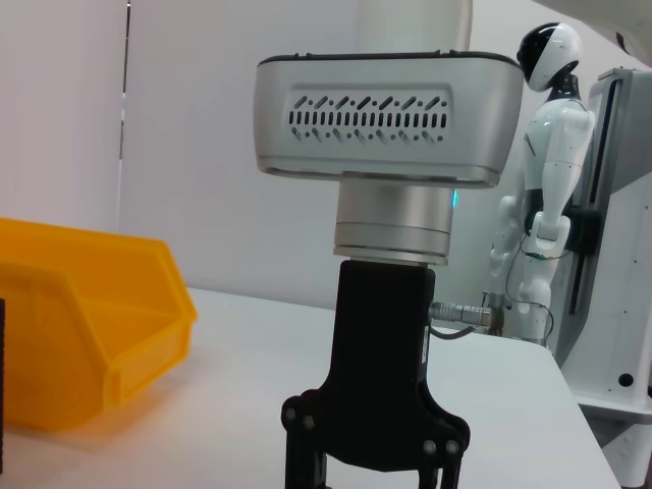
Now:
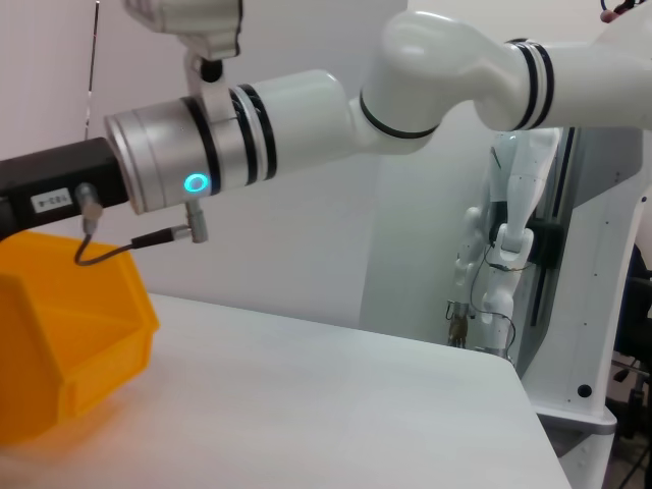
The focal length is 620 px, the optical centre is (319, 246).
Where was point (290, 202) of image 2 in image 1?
[322, 194]
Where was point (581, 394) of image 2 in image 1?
[622, 383]
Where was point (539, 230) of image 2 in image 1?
[576, 217]
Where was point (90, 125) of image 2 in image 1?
[126, 125]
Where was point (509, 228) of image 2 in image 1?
[545, 216]
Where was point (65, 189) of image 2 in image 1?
moved
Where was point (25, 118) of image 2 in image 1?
[63, 119]
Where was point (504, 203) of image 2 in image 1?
[540, 190]
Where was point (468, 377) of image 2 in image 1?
[504, 365]
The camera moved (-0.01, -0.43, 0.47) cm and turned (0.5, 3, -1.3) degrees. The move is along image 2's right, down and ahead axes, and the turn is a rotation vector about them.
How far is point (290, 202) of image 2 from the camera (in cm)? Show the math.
Same point in image 1: (322, 194)
Lens distortion: small
Corrected for the turn = (322, 194) rotated by (-0.5, -3, 1.3) degrees = (291, 199)
Parallax in y = 199 - 202 = -3 px, too small to triangulate
Depth by eye ~ 81.8 cm
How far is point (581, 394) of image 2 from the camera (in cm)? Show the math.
Same point in image 1: (622, 383)
Lens distortion: small
Corrected for the turn = (622, 383) rotated by (-0.5, -3, 1.3) degrees = (580, 392)
Parallax in y = 392 - 394 = -2 px, too small to triangulate
Depth by eye ~ 192.4 cm
